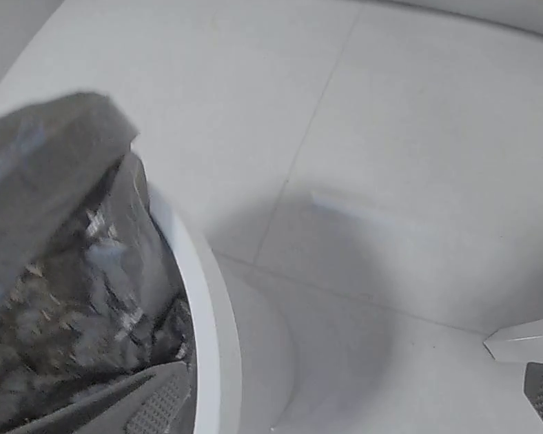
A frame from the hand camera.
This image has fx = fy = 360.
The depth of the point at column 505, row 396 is 29.0 cm.
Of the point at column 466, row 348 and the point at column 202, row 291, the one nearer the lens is the point at column 202, row 291.
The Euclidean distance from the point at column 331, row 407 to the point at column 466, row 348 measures 15.2 cm.
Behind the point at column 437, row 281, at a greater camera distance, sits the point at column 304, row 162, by 9.3 cm.
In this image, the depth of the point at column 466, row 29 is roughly 45.0 cm.
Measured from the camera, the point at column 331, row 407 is 34.0 cm away.
